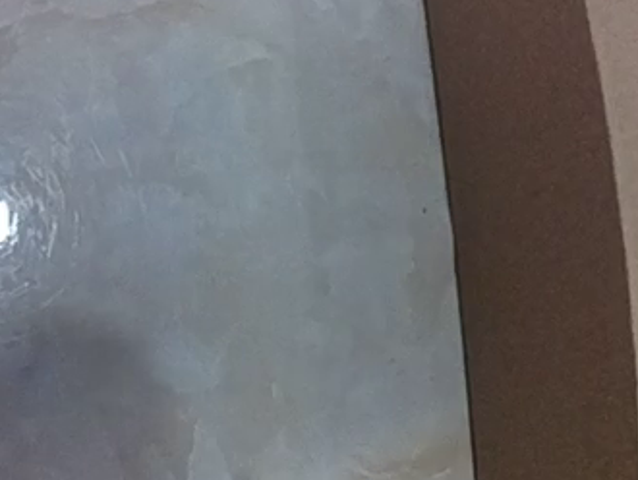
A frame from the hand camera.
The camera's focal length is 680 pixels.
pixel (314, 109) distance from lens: 6.7 inches.
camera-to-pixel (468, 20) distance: 6.7 inches.
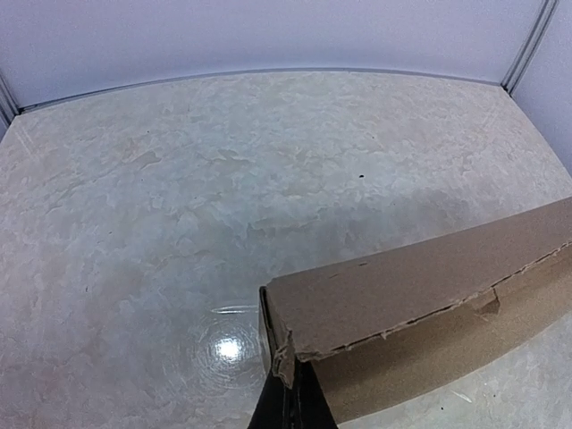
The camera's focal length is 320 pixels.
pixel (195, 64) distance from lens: 20.6 inches.
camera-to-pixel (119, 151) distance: 15.8 inches.
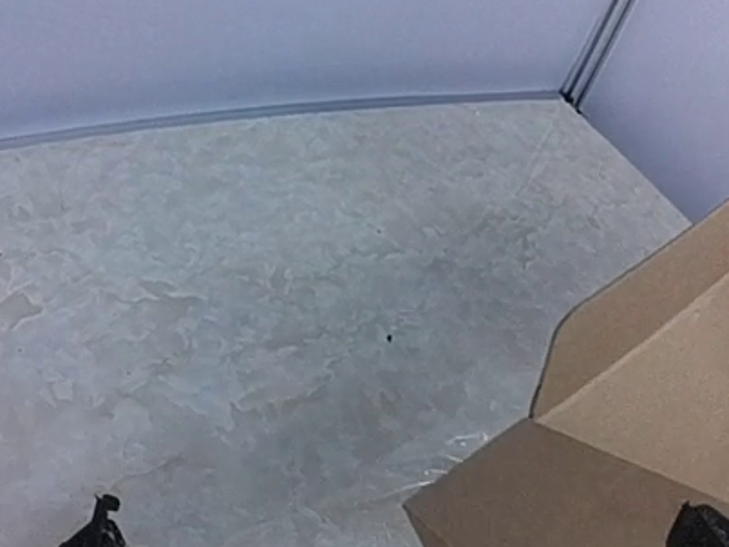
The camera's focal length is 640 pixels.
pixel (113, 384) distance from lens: 16.1 inches.
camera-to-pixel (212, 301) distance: 19.0 inches.
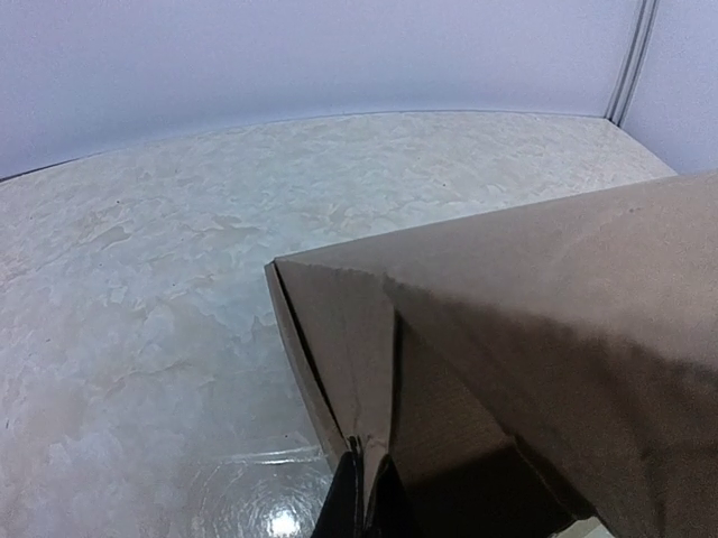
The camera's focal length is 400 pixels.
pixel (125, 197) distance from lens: 13.9 inches.
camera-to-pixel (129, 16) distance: 13.9 inches.
